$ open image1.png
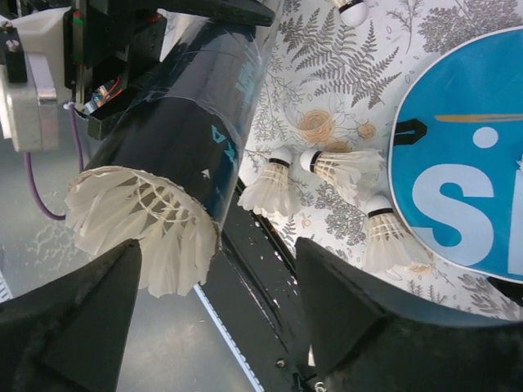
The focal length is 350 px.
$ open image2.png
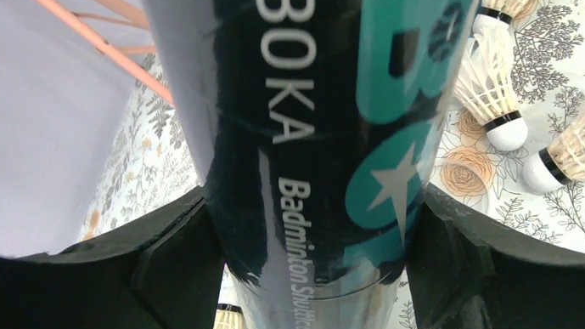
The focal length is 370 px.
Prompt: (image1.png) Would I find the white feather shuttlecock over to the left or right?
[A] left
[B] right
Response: B

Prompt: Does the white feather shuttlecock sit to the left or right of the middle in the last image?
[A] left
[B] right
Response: B

